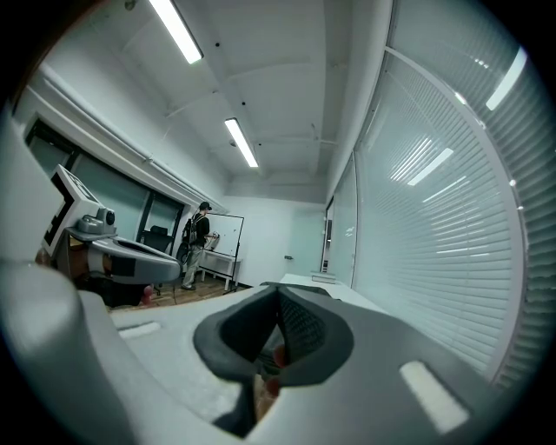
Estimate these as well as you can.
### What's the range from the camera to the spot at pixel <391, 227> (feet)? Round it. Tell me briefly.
Looks like 2 ft.

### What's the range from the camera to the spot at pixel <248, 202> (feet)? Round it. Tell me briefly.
Looks like 13 ft.

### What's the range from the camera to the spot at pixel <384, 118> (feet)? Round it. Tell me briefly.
Looks like 2 ft.

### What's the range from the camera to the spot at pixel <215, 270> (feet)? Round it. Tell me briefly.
Looks like 10 ft.

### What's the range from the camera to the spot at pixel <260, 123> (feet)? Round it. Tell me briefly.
Looks like 8 ft.

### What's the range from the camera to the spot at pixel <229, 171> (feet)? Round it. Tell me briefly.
Looks like 14 ft.

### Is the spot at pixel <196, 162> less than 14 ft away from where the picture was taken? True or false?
True

